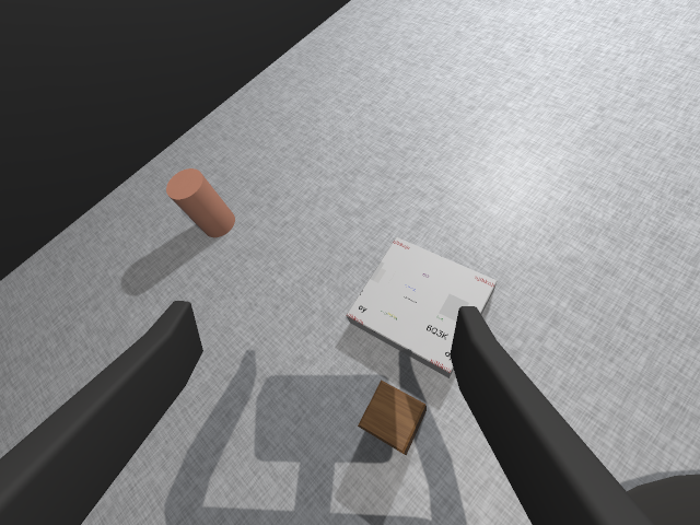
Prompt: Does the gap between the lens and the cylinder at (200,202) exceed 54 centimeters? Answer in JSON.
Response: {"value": false}

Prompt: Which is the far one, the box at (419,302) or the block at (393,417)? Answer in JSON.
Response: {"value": "box"}

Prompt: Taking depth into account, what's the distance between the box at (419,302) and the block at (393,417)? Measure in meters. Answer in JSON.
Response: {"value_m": 0.095}

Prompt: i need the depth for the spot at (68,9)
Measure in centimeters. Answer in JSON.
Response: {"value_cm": 41.8}

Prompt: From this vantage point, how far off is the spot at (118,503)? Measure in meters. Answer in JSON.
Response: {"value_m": 0.310}

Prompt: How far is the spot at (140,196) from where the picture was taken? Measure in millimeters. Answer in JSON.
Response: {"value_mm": 472}

